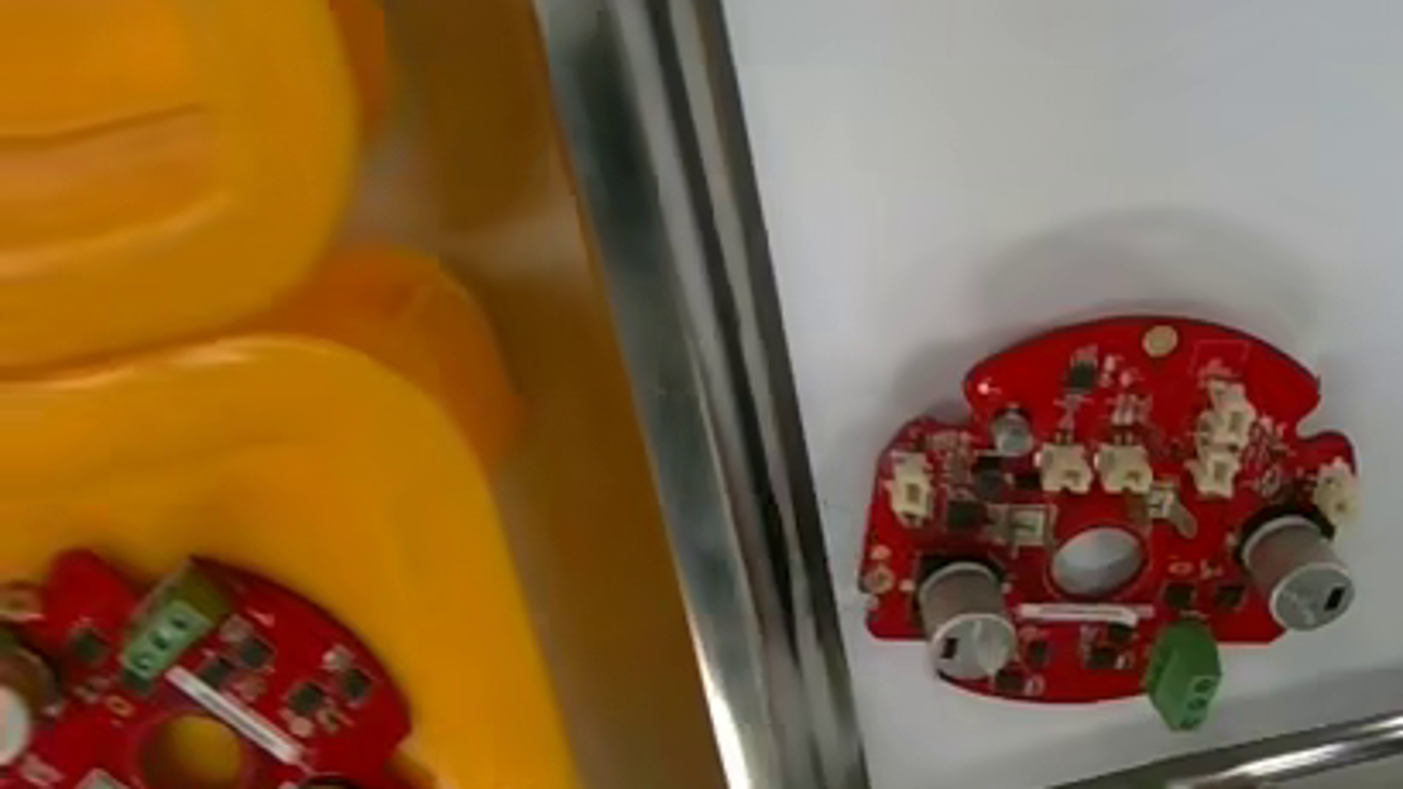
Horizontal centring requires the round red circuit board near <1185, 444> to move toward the left.
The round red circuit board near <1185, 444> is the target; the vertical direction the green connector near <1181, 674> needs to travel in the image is up.
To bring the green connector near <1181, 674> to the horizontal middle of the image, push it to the left.
